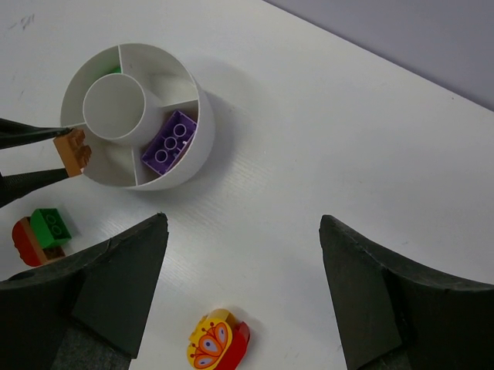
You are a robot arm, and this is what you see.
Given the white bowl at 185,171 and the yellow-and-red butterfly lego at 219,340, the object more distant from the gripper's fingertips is the yellow-and-red butterfly lego.
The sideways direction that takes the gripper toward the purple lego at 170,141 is left.
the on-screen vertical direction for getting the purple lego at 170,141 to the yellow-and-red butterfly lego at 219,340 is down
